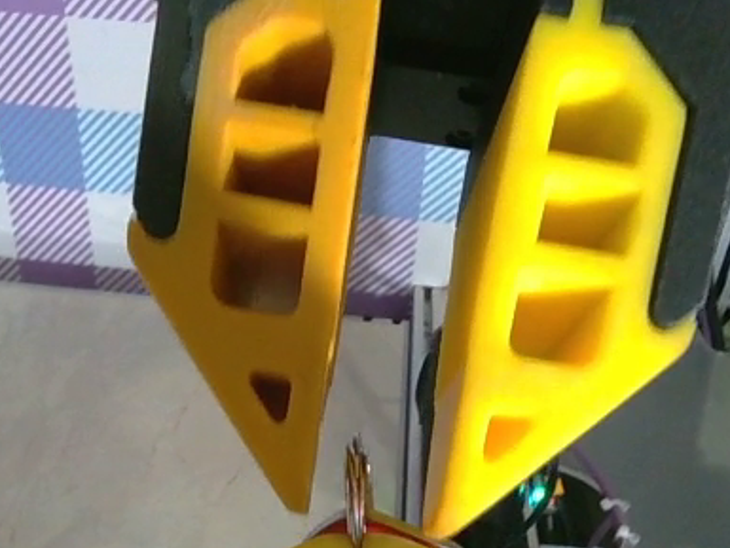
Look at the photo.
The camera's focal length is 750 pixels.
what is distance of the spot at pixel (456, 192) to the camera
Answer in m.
Roughly 0.756 meters.
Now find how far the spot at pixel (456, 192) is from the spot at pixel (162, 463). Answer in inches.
Straight line: 15.4 inches.
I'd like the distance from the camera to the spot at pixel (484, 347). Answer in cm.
Roughly 8.7 centimeters from the viewpoint.
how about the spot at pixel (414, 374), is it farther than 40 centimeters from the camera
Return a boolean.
true
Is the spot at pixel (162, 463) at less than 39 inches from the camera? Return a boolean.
true
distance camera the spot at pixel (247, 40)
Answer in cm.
I'd estimate 8.8 centimeters.
